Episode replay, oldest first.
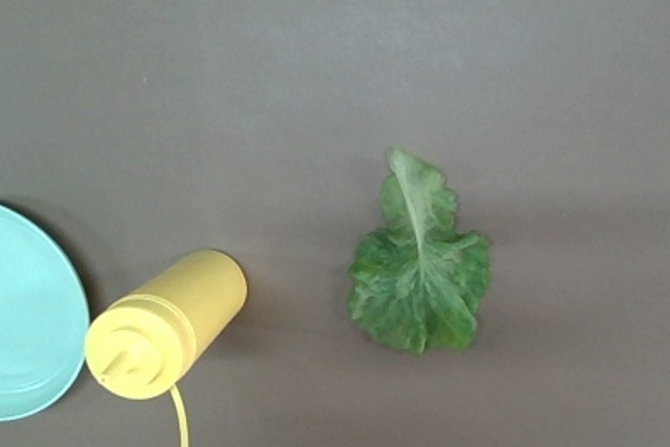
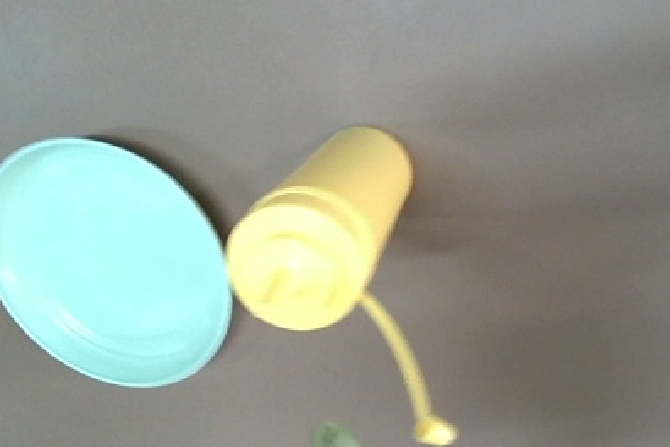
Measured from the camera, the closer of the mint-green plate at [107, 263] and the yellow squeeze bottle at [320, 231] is the yellow squeeze bottle.
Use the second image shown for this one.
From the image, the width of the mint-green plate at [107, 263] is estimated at 19.9 centimetres.
